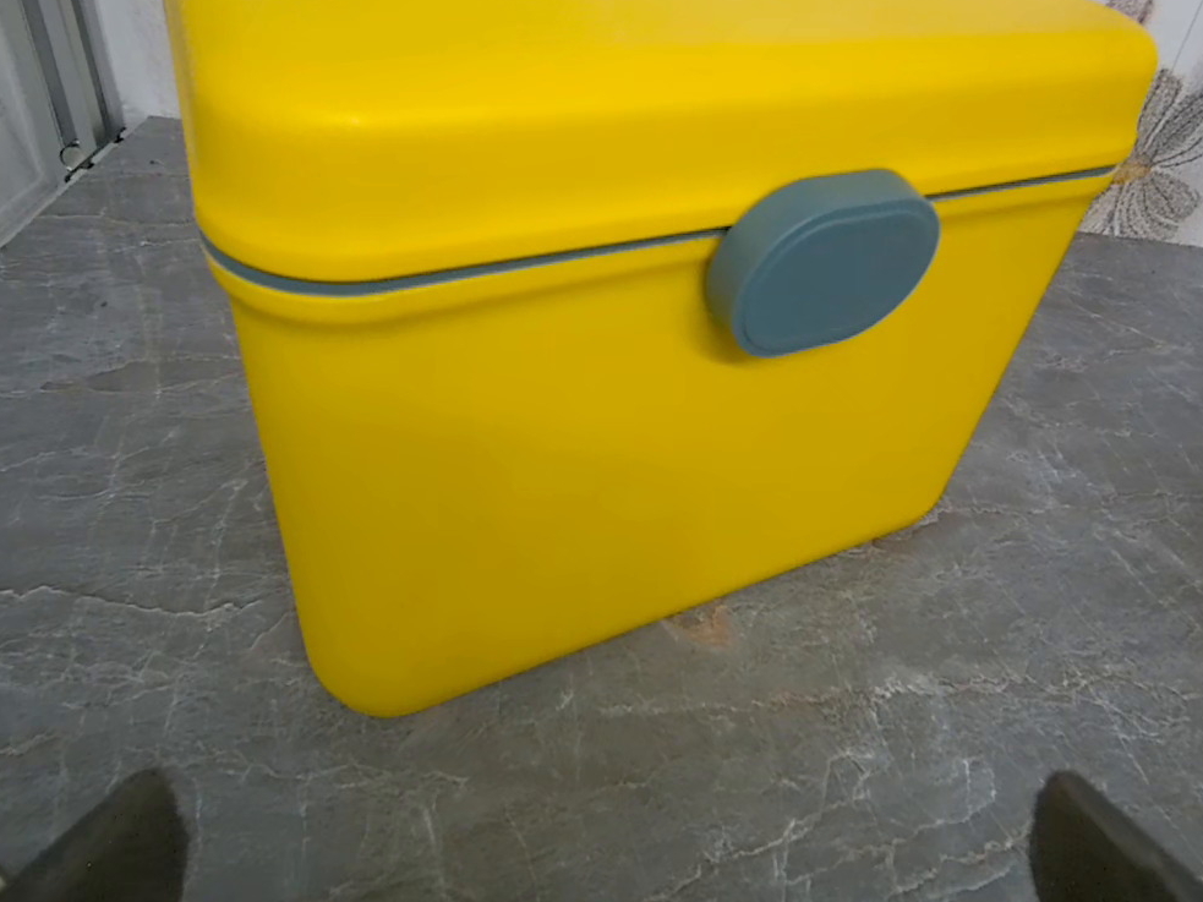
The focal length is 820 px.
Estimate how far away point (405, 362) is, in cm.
13.0
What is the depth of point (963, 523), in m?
0.27
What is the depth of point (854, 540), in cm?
24.8
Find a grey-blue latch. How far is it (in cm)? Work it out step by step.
Location: (826, 260)
Endpoints: (715, 314), (933, 205)
Span in pixels = √((933 - 715)² + (314 - 205)²) = 244 px
True span ≈ 4.5 cm
Distance = focal length · true span / span in pixels = 820 · 4.5 / 244 = 15.1 cm
